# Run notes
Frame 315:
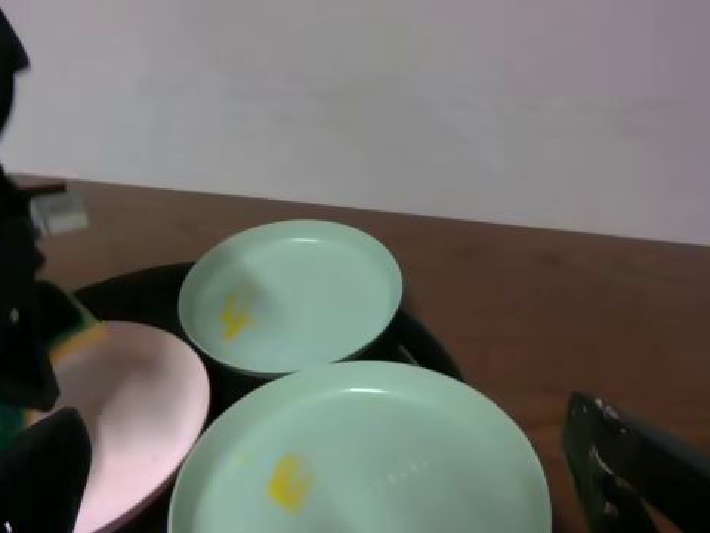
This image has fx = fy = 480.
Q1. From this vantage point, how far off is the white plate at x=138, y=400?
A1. I'd say 12.4 inches.

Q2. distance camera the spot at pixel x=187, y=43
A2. It's 22.0 inches away.

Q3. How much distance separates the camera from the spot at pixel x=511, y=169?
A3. Looks like 22.3 inches.

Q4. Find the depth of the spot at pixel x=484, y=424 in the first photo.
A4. 11.5 inches or so.

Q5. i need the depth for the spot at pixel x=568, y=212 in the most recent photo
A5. It's 22.8 inches away.

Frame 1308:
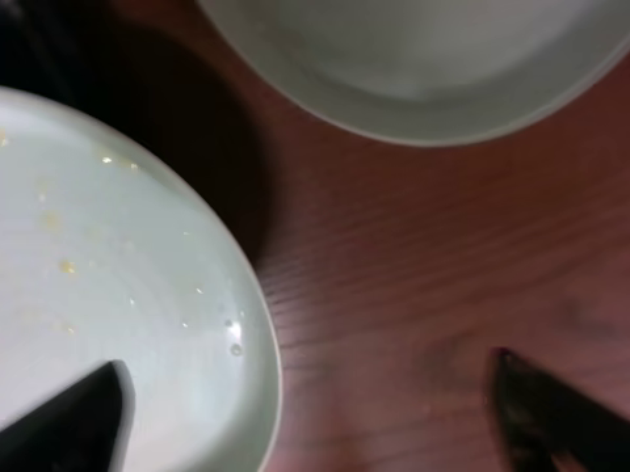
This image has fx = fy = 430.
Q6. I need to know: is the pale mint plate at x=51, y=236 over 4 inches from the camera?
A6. yes

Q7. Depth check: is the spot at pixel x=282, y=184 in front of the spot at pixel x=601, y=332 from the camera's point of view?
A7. yes

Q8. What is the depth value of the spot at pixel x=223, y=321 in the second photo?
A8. Somewhere near 7.2 inches.

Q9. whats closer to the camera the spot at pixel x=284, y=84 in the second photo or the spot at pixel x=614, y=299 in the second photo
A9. The spot at pixel x=284, y=84 in the second photo is closer to the camera.

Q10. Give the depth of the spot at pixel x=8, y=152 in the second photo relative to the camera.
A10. 5.5 inches.

